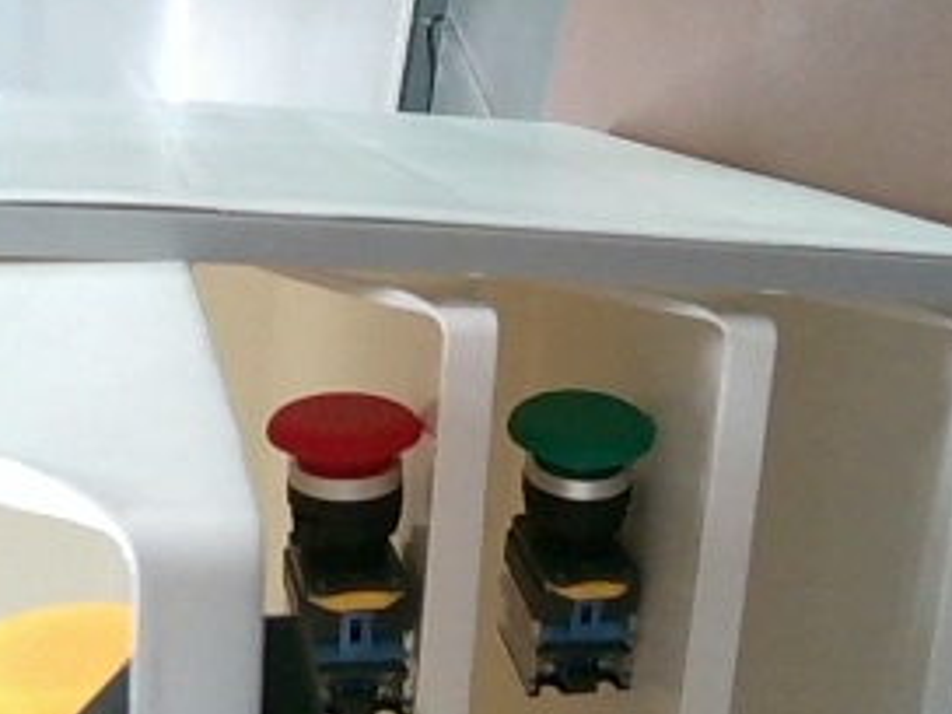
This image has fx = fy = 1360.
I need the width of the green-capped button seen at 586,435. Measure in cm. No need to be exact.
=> 4 cm.
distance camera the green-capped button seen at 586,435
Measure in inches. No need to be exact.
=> 14 in.
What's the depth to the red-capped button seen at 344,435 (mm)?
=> 337 mm.
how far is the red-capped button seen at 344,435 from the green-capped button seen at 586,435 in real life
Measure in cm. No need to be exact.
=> 7 cm.
